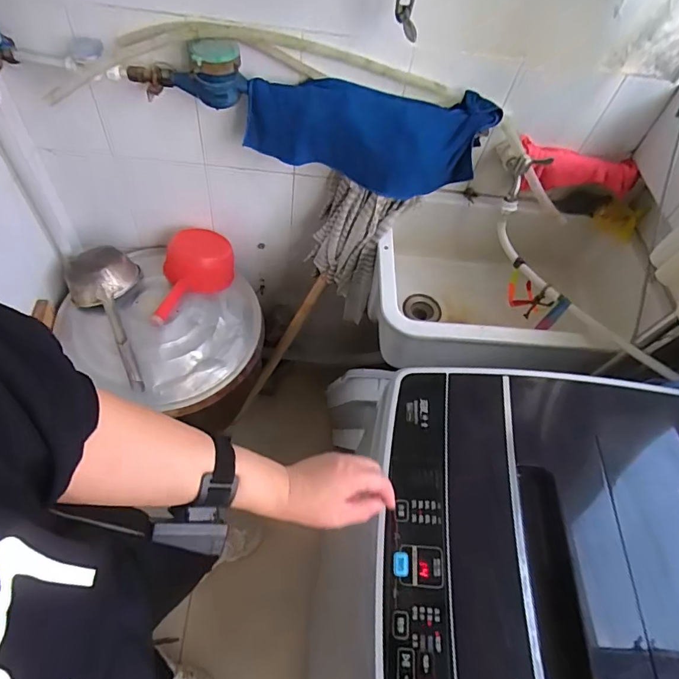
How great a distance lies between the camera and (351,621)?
1.320 meters

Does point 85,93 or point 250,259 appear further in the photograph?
point 250,259

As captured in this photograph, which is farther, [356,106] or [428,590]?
[356,106]

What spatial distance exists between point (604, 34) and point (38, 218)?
1119 millimetres

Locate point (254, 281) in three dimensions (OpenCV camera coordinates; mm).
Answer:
(-242, -166, 1298)

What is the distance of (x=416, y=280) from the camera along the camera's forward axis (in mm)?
1180

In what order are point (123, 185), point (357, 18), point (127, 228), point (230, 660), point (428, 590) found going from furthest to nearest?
point (230, 660) > point (127, 228) > point (123, 185) > point (357, 18) > point (428, 590)

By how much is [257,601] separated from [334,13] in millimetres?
1512

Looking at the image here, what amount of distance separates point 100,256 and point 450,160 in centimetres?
76.6

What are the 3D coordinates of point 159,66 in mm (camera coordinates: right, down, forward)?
(-307, -464, 757)

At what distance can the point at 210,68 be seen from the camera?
0.729m

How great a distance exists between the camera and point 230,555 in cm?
119.2

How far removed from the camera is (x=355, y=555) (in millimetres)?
1395

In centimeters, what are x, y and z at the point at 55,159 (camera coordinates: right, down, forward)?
(-61.5, -38.9, 96.7)

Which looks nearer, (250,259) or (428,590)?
(428,590)

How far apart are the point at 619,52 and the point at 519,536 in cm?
78.9

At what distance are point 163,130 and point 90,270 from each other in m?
0.338

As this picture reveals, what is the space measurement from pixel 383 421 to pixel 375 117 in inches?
22.06

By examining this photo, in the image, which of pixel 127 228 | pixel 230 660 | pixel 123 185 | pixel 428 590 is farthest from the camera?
pixel 230 660

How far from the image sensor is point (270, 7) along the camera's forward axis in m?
0.710

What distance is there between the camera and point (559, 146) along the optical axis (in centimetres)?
91.9

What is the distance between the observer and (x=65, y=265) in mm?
1044

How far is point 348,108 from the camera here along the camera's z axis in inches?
32.59
